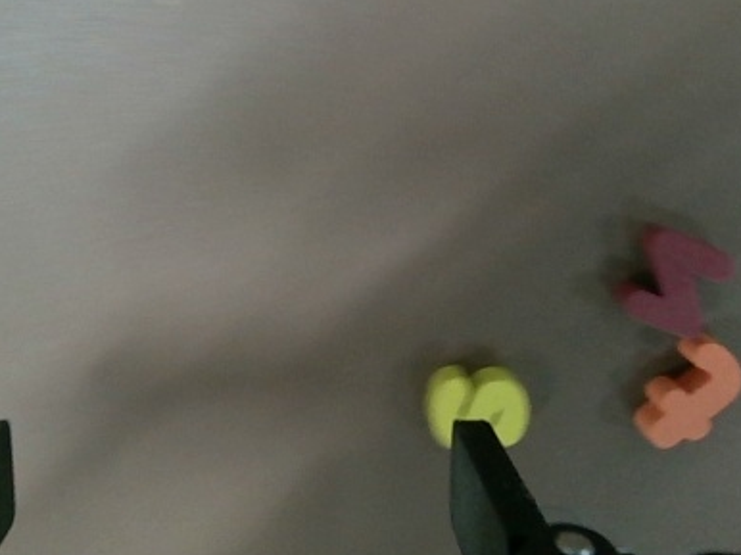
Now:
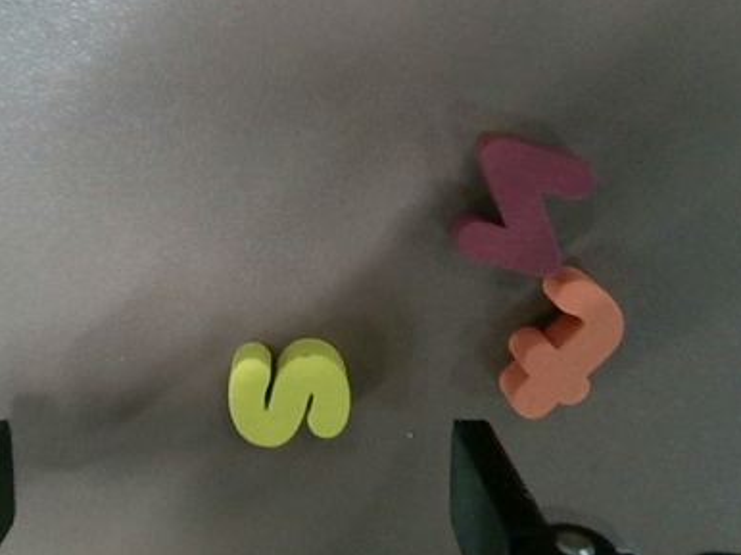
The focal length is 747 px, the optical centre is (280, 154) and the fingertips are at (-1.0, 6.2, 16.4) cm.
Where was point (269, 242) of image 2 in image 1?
[468, 289]
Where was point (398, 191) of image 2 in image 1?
[574, 260]
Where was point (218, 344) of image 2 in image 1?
[420, 362]
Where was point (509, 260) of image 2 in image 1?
[659, 322]
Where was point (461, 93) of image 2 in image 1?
[635, 193]
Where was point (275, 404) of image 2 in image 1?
[472, 415]
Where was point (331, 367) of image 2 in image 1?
[515, 391]
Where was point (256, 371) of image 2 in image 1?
[458, 389]
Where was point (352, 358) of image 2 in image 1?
[528, 385]
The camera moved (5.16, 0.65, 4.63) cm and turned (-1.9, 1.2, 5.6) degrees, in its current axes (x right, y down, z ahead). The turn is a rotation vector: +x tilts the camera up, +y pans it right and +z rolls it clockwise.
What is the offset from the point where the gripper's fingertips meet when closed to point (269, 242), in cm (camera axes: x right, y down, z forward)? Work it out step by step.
Match in image 1: (468, 289)
Lens distortion: small
Without the rotation = (468, 289) rotated by (1.9, -1.2, -5.6) degrees = (461, 245)
Shift in x = 461 − 269 = 192 px
Pixels from centre = 461 − 280 = 181 px
Depth = (focal length × move right − pixels from centre × move ahead) ÷ shift = (747 × 5.16 − 181 × 4.63) ÷ 192 = (3854.52 − 838.03) ÷ 192 = 3016.49 ÷ 192 = 15.7 cm
Right of the camera = (x − centre x) × depth ÷ focal length = (269 − 280) × 15.7 ÷ 747 = -0.2 cm
Down from the camera = (y − centre y) × depth ÷ focal length = (242 − 154) × 15.7 ÷ 747 = 1.8 cm
From the fingertips = (right, down, depth) − fingertips = (-0.2, 1.8, 15.7) − (-1.0, 6.2, 16.4) = (0.8, -4.4, -0.7) cm
Between the fingers? no
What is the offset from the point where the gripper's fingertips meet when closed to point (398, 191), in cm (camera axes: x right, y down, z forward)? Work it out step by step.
Match in image 1: (574, 260)
Lens distortion: small
Without the rotation = (574, 260) rotated by (1.9, -1.2, -5.6) degrees = (563, 206)
Shift in x = 563 − 398 = 165 px
Pixels from centre = 563 − 280 = 283 px
Depth = (focal length × move right − pixels from centre × move ahead) ÷ shift = (747 × 5.16 − 283 × 4.63) ÷ 165 = (3854.52 − 1310.29) ÷ 165 = 2544.23 ÷ 165 = 15.4 cm
Right of the camera = (x − centre x) × depth ÷ focal length = (398 − 280) × 15.4 ÷ 747 = 2.4 cm
Down from the camera = (y − centre y) × depth ÷ focal length = (191 − 154) × 15.4 ÷ 747 = 0.8 cm
From the fingertips = (right, down, depth) − fingertips = (2.4, 0.8, 15.4) − (-1.0, 6.2, 16.4) = (3.4, -5.4, -1.0) cm
Between the fingers? no
